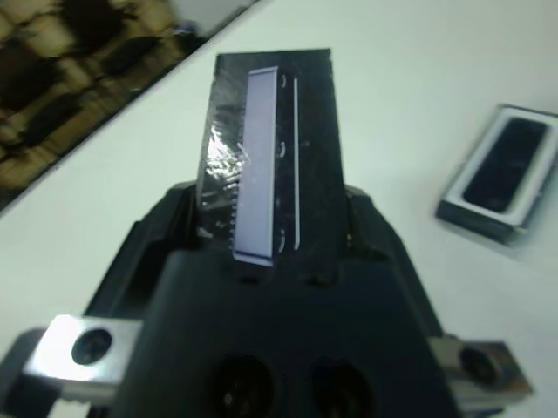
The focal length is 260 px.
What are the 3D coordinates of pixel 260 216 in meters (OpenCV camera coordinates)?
(-0.001, 0.002, 0.089)

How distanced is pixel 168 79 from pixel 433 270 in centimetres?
55.6

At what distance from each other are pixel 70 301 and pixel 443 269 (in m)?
0.357

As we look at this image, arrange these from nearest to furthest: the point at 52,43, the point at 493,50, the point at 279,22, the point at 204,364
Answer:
the point at 204,364 → the point at 493,50 → the point at 279,22 → the point at 52,43

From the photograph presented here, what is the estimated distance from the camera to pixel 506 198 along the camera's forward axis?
16.1 cm

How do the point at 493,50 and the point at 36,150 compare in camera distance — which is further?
the point at 36,150

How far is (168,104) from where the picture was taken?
460mm

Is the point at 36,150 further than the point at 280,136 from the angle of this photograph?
Yes

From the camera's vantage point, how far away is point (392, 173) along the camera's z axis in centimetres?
22.5

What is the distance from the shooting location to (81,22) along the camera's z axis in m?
1.715

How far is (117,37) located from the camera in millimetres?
1870

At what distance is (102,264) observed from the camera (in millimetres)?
297

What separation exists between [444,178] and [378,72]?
170 millimetres

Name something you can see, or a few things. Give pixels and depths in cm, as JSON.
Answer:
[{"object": "lid", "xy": [271, 165], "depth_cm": 9.5}]

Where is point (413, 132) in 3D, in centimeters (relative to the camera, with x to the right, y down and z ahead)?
(14.0, -7.2, 23.9)

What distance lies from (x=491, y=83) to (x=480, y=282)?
20.0 cm

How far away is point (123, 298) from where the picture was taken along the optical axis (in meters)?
0.064

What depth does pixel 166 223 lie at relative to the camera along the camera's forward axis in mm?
82
